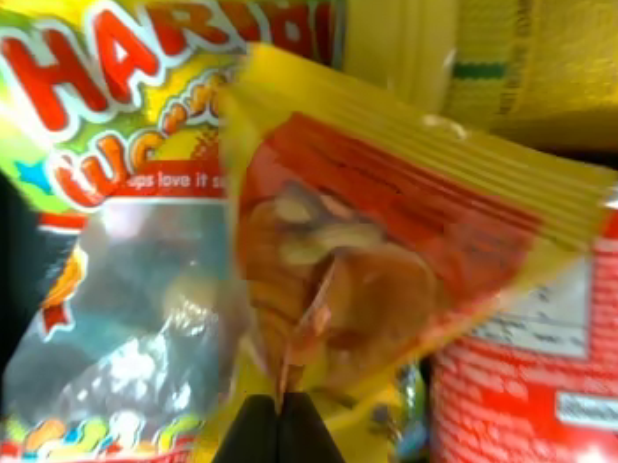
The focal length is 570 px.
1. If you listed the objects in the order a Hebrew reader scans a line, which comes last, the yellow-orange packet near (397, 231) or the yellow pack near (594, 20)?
The yellow-orange packet.
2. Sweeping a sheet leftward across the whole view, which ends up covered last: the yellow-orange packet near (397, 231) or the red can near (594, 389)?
The yellow-orange packet.
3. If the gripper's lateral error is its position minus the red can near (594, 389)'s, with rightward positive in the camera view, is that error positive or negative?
Negative.
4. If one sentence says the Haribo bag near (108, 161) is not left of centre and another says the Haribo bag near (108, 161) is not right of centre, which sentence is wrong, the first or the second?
The first.
